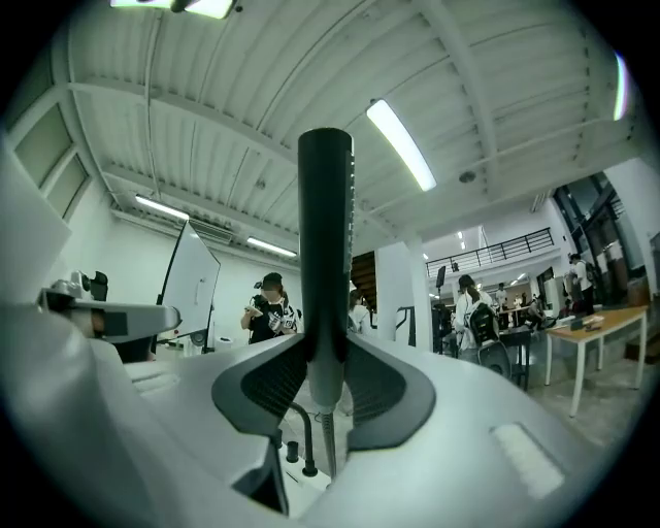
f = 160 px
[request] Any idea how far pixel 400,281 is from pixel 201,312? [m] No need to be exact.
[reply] 3.52 metres.
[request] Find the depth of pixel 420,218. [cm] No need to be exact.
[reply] 254 centimetres.
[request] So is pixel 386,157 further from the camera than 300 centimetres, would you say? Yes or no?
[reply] No.
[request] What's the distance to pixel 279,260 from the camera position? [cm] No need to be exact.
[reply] 430 centimetres.
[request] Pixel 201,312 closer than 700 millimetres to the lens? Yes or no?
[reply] No.
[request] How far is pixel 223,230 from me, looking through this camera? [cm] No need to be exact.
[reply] 303 centimetres.
